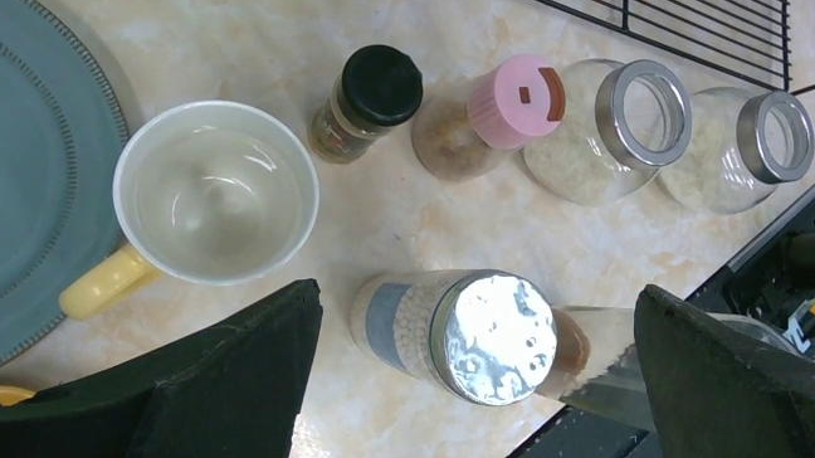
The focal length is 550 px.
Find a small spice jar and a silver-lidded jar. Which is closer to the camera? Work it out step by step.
Small spice jar: pixel (375, 96), depth ≈ 26.3 cm
Silver-lidded jar: pixel (750, 152), depth ≈ 39.3 cm
Compare the depths: 26.3 < 39.3
Answer: small spice jar
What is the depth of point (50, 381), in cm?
28.2
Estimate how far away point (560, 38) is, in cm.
44.8
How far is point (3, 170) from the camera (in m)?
0.274
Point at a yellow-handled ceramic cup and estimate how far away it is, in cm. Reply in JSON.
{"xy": [216, 183], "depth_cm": 32.2}
